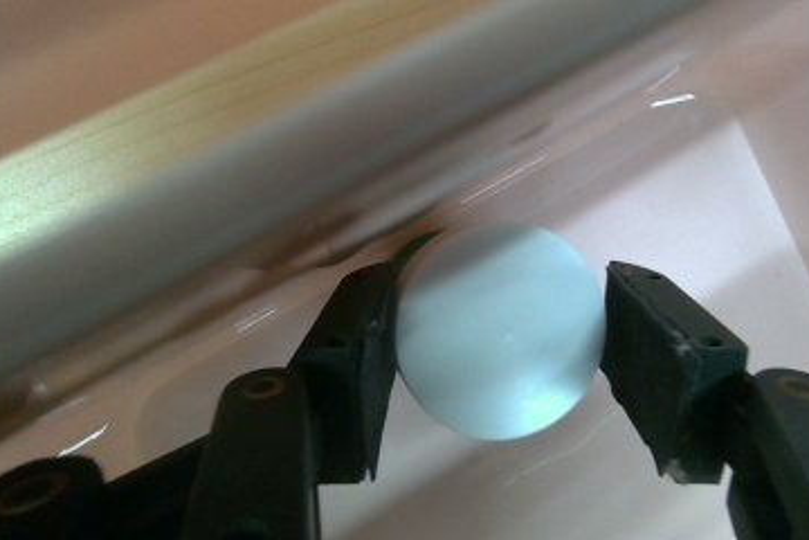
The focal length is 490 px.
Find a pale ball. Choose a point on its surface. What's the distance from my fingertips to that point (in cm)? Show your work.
Where the fingertips would meet: at (493, 302), depth ≈ 11.4 cm
Pale ball: at (500, 331), depth ≈ 7.2 cm
Ahead = object depth − fingertip depth = 7.2 − 11.4 = -4.2 cm
Right of the fingertips ≈ -0.3 cm
Down from the fingertips ≈ 0.2 cm
Total distance = √(ahead² + right² + down²) = √((-4.2)² + (-0.3)² + 0.2²) = 4.2 cm
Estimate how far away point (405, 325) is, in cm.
6.9
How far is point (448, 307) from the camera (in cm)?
7.0
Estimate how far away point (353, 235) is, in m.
0.133
